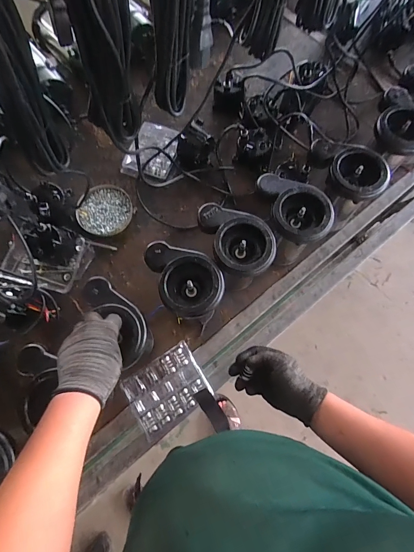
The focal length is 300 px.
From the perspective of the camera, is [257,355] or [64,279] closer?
[257,355]

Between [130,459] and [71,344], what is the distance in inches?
13.13

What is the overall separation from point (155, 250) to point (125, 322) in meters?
0.146

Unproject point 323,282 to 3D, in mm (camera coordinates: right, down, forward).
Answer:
(286, 16, 742)

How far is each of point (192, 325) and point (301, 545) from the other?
49.2cm

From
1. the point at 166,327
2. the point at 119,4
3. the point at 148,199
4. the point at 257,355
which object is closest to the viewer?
the point at 119,4

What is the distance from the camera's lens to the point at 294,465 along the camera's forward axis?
346 millimetres

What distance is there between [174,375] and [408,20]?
4.000 feet

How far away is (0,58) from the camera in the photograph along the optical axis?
283 millimetres

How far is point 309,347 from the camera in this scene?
151.1 centimetres

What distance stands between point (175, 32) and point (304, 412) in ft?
1.859

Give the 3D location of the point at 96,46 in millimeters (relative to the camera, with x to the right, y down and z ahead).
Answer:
(-118, -246, 324)

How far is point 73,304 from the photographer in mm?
735

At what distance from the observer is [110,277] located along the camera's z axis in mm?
758

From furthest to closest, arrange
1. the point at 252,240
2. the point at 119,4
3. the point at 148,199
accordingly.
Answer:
the point at 148,199, the point at 252,240, the point at 119,4

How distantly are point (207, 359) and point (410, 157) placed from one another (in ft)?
2.568

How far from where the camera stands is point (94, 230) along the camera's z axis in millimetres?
780

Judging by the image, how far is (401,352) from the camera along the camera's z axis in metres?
1.472

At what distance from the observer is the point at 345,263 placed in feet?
2.461

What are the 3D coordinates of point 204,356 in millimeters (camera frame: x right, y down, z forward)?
(-5, 184, 694)

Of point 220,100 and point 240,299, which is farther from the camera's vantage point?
point 220,100

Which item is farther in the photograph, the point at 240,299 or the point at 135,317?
the point at 240,299

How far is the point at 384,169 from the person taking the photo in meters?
0.611
